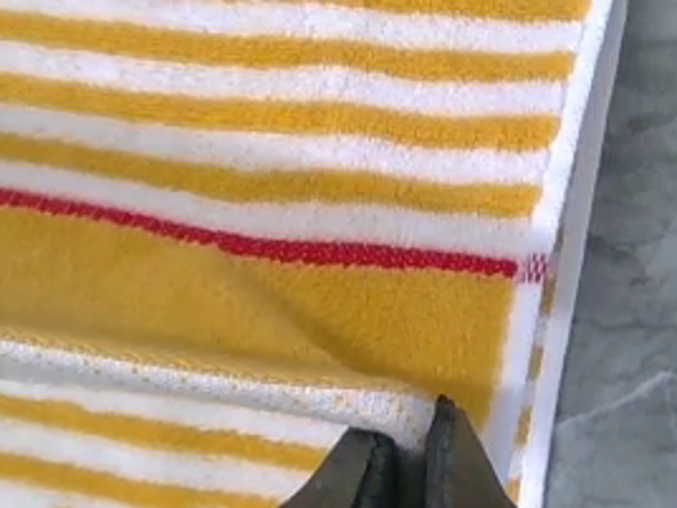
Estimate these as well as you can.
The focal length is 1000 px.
Need depth of the spot at pixel (380, 223) from the camera. I need it in centimeters. Number only.
Answer: 23.5
Need depth of the spot at pixel (226, 130) from the camera. I need it in centimeters. Number only.
Answer: 24.2
Need depth of the spot at pixel (367, 104) from the camera. I need it in centimeters. Number only.
Answer: 23.5
Need depth of the spot at pixel (39, 46) from the camera. I need it in centimeters. Number only.
Answer: 25.1
Need depth of the spot at pixel (483, 238) from the camera. I need it in centimeters. Number only.
Answer: 23.0
Need depth of the spot at pixel (301, 264) from the camera. I need it in centimeters. Number only.
Answer: 23.7
Measure the spot at pixel (572, 347) to the spot at pixel (39, 46), straight line. I need it in centimeters. Number only.
Answer: 14.8
Can you estimate how far the spot at pixel (367, 104) is from the spot at pixel (483, 238)? I need it in centimeters. Number only.
Answer: 4.1
